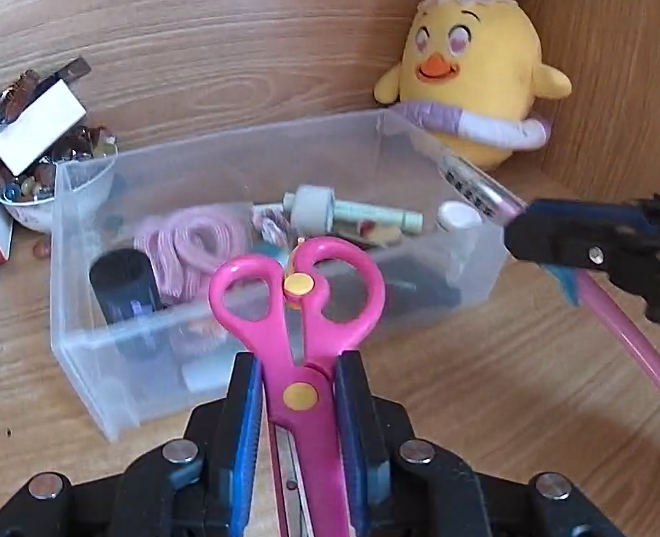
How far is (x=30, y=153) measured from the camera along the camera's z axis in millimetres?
262

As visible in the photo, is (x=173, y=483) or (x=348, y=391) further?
(x=348, y=391)

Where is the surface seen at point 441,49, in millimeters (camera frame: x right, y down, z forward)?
(103, -196, 362)

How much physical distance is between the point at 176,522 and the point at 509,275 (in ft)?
0.987

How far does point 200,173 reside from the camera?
0.305 m

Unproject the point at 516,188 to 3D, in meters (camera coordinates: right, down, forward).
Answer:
(0.188, -0.079, 0.417)

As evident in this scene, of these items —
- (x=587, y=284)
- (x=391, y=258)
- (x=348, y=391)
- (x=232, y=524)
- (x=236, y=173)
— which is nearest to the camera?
(x=232, y=524)

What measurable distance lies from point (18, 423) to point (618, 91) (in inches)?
20.83

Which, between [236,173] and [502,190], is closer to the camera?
[502,190]

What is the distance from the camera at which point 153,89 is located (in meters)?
0.357

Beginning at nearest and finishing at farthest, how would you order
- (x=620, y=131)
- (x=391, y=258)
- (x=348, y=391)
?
1. (x=348, y=391)
2. (x=391, y=258)
3. (x=620, y=131)

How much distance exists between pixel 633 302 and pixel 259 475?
0.304 metres

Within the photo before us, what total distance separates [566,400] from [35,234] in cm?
40.6

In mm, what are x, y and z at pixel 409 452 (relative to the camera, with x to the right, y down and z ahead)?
(15, 35, 79)

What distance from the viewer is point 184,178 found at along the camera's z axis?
30.1 cm

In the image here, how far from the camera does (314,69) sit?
0.425 m

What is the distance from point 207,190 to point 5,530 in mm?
289

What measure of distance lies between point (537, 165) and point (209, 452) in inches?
18.82

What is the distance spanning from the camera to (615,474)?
192 millimetres

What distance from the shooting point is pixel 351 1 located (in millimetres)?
395

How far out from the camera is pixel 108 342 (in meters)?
0.156

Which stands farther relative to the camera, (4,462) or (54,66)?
(54,66)

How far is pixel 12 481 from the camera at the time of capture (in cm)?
16.6
